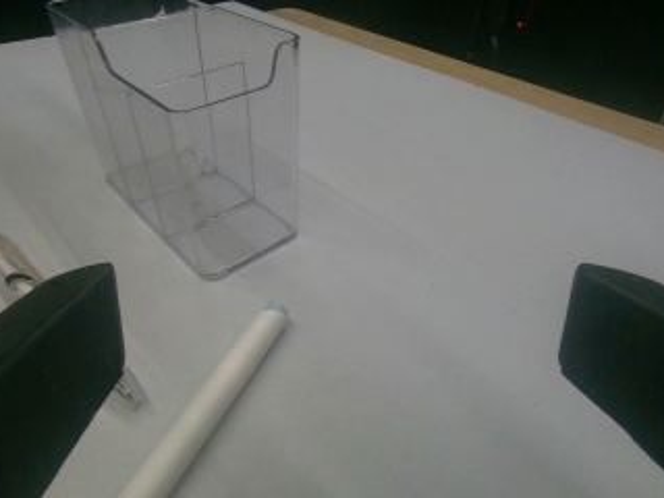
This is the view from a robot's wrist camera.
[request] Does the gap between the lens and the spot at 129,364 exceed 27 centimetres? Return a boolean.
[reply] false
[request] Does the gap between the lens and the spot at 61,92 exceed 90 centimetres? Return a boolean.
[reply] false
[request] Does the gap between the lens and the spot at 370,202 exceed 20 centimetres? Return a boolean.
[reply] true
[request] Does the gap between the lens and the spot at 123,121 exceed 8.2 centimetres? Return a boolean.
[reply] true
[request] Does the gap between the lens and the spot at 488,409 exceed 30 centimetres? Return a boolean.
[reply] false
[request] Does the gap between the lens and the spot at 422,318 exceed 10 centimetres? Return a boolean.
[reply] true
